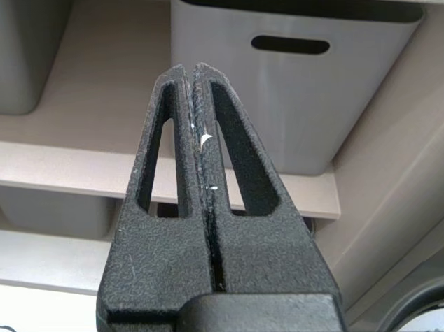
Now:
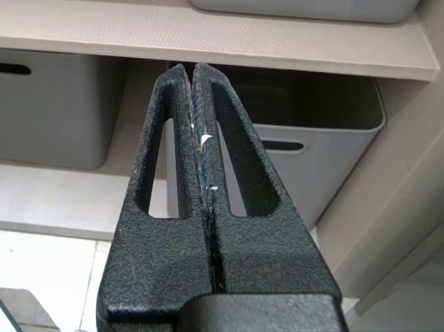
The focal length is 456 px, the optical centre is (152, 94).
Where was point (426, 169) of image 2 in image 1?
[338, 273]
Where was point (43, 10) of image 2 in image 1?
[70, 158]
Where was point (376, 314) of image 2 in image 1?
out of view
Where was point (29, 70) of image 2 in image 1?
hidden
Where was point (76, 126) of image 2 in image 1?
[88, 211]
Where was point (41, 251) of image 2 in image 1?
[59, 306]
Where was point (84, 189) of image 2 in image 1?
[93, 254]
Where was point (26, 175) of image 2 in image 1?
[46, 242]
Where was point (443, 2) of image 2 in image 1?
[344, 168]
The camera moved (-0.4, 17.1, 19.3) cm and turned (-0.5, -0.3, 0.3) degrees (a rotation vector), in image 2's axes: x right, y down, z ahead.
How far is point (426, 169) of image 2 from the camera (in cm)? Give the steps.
Same point in image 1: (338, 273)
Lens distortion: small
With the camera's turn undone = (338, 273) rotated by (0.5, 0.3, -0.3) degrees = (341, 268)
Disparity in y = 268 - 169 = 99 px
Pixels from centre = 268 - 94 = 174 px
Depth = (focal length · move down - pixels from centre · move ahead) / disparity = (456 · 17.1 - 174 · 19.3) / 99 = (7797.6 - 3358.2) / 99 = 4439.4 / 99 = 44.8 cm
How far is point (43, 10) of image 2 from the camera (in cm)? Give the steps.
Same point in image 1: (70, 158)
Lens distortion: small
With the camera's turn undone = (70, 158) rotated by (0.5, 0.3, -0.3) degrees = (73, 154)
Disparity in y = 154 - 10 = 144 px
Pixels from centre = 154 - 94 = 60 px
Depth = (focal length · move down - pixels from centre · move ahead) / disparity = (456 · 17.1 - 60 · 19.3) / 144 = (7797.6 - 1158) / 144 = 6639.6 / 144 = 46.1 cm
